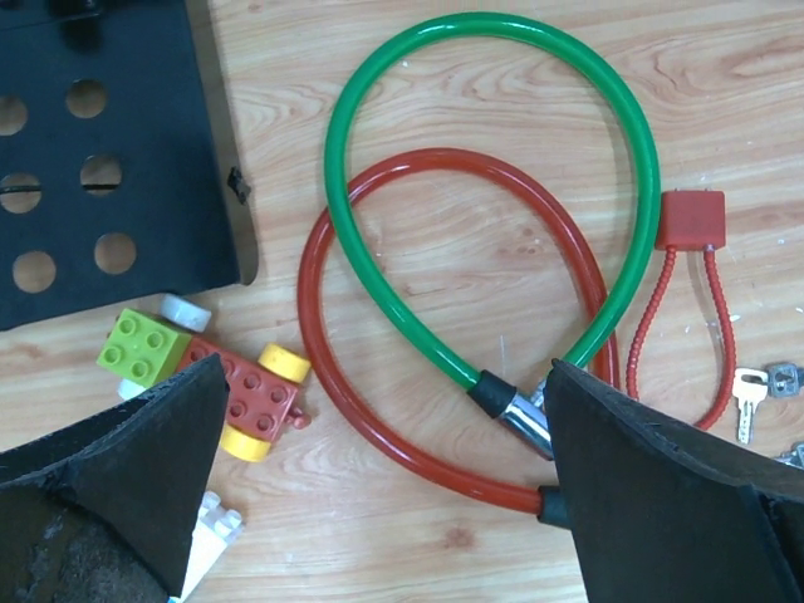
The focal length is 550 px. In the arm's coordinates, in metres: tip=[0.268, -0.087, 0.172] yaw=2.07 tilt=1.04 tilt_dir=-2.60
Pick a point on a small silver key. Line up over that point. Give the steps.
Small silver key: pixel (787, 377)
Going straight down, the gripper lands at: (404, 379)
Gap right in the image: about 0.213 m
Gap up in the image: about 0.004 m
Image right, in the arm's axes = (cos(yaw), sin(yaw)) = (cos(2.07), sin(2.07)) = (-0.479, 0.878)
Image up, in the arm's axes = (-sin(yaw), cos(yaw)) = (-0.878, -0.479)
Move = gap right * image right + gap up * image up = 0.213 * (-0.479, 0.878) + 0.004 * (-0.878, -0.479) = (-0.106, 0.185) m
New position = tip + move = (0.268, -0.087) + (-0.106, 0.185) = (0.162, 0.098) m
Length of the move = sqrt((-0.106)^2 + 0.185^2) = 0.213 m
Lined up to begin with (within 0.02 m)? 0.213 >= 0.02, so no
